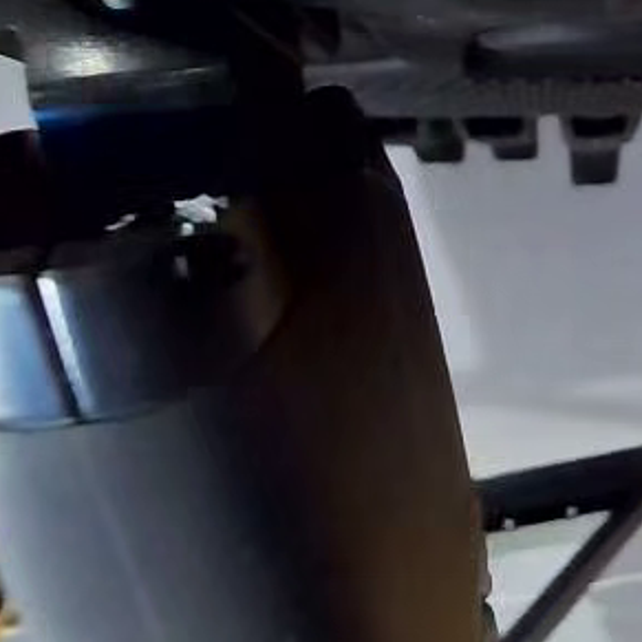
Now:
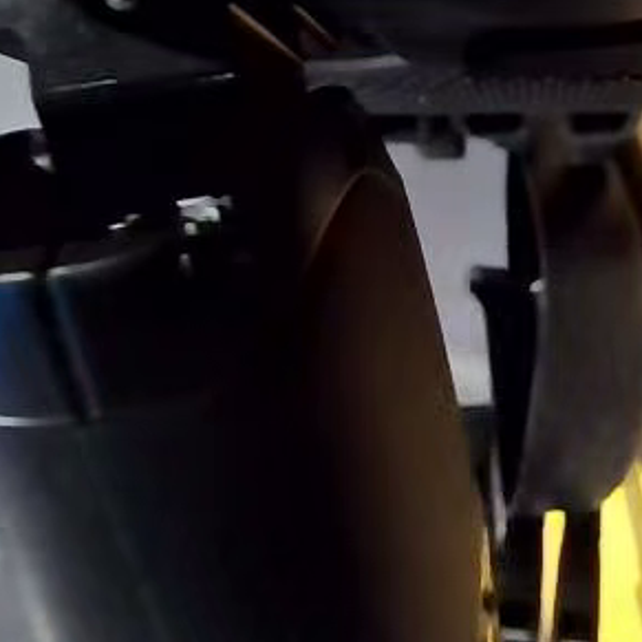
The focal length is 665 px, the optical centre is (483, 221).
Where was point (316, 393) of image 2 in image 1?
on the gripper
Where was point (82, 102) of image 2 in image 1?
on the gripper
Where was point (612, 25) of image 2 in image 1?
on the gripper
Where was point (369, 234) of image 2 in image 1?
on the gripper
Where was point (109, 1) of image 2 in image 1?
on the gripper
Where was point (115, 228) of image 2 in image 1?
on the gripper
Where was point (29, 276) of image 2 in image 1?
on the gripper
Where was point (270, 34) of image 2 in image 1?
on the gripper
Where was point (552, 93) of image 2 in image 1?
on the gripper
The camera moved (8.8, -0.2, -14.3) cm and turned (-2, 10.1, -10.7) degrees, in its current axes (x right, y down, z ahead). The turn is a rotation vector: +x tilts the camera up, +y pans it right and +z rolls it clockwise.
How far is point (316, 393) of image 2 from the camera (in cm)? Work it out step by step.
Match in image 1: it moves with the camera, so can't triangulate
Estimated depth ≈ 6.0 cm
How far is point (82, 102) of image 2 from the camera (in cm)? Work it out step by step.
Match in image 1: it moves with the camera, so can't triangulate
Estimated depth ≈ 6.0 cm
